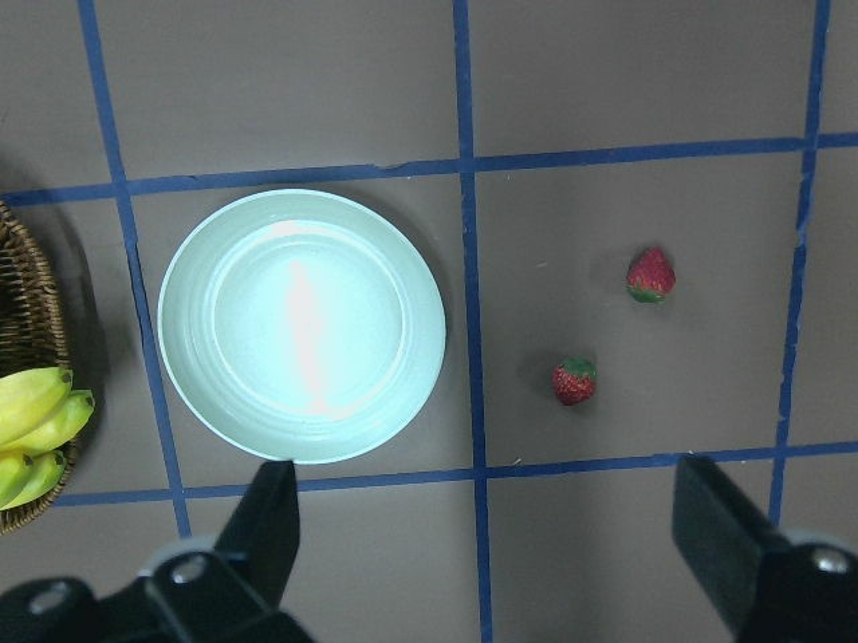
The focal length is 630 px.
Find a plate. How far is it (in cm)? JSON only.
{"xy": [302, 335], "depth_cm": 45.3}
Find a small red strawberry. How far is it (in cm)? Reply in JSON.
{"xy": [573, 378], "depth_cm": 44.9}
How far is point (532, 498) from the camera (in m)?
0.50
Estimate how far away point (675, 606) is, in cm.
53.5
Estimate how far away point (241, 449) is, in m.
0.48
